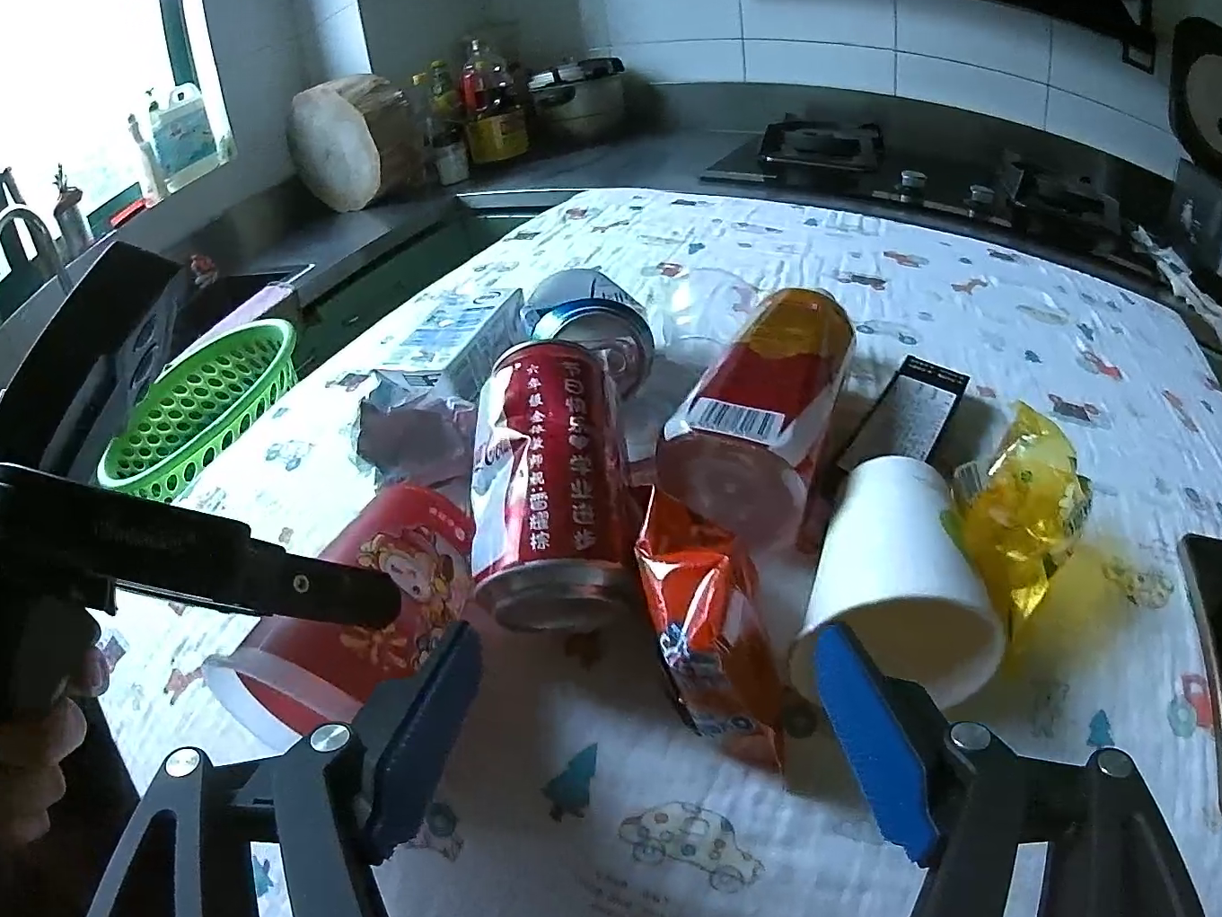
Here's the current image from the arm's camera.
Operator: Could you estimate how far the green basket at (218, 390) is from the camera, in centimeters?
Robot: 53.0 centimeters
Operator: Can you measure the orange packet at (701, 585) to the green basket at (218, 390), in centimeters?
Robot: 67.2 centimeters
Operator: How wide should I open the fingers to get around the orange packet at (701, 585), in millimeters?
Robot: 30 millimeters
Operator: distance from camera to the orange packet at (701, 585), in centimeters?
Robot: 16.2 centimeters
